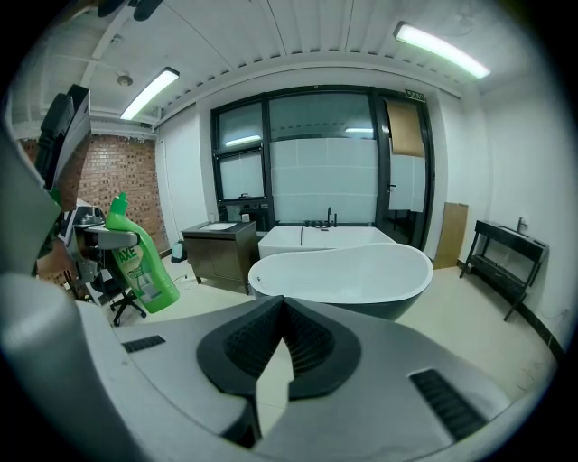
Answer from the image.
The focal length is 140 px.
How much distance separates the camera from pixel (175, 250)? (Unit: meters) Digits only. 2.067
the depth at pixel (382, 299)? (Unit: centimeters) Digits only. 52.5
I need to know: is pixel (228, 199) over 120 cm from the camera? Yes.
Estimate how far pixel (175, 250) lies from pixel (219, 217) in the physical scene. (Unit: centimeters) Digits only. 106.2
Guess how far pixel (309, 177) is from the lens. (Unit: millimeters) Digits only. 1787
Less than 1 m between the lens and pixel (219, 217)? No.
